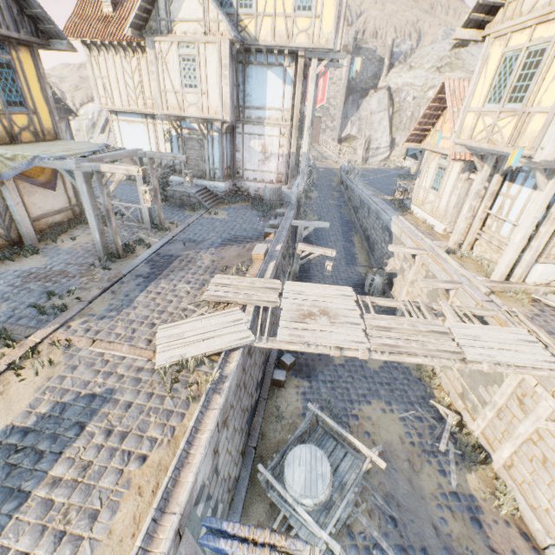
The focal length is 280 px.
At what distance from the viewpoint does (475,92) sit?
9.04m

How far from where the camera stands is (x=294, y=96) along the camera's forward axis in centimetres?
1366

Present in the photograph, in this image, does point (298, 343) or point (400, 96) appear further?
point (400, 96)

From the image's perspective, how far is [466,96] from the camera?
9.44 m

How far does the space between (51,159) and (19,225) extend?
309cm

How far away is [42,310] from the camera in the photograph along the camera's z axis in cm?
663

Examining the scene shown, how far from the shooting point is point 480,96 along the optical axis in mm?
8766

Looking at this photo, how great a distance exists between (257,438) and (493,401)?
6.50 m

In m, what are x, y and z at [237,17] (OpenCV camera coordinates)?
(-1.72, -11.11, 11.87)

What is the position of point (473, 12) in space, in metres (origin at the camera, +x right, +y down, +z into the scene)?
(5.87, -7.92, 8.30)

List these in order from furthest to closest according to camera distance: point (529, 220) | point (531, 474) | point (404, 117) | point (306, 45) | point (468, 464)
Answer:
point (404, 117)
point (306, 45)
point (529, 220)
point (468, 464)
point (531, 474)

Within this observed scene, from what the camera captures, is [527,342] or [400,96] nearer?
[527,342]

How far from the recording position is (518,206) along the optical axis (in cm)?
966

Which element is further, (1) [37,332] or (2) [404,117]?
(2) [404,117]

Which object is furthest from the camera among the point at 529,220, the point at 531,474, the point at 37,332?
the point at 529,220

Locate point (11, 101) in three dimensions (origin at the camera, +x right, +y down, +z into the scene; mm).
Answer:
(-8291, -5505, 8656)

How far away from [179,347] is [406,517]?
21.5 ft

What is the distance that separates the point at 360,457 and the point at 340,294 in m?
3.94

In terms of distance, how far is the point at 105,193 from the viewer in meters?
8.12

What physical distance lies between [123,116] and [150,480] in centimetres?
1904

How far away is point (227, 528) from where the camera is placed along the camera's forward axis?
12.2 feet

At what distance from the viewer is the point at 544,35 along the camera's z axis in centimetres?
681

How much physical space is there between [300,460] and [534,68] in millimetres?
10932
